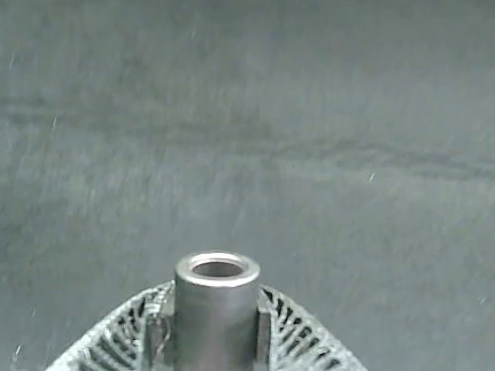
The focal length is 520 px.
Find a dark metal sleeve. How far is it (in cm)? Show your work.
Position in the image: (216, 350)
Opposite edges: (173, 338), (256, 341)
Apparent span = sqrt((256 - 173)^2 + (341 - 338)^2) = 83 px
Physical span: about 2.0 cm
Distance = focal length * physical span / apparent span = 520 * 2.0 / 83 = 12.5 cm
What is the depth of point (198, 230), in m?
0.265
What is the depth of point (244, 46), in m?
0.300
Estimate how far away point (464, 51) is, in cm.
34.7
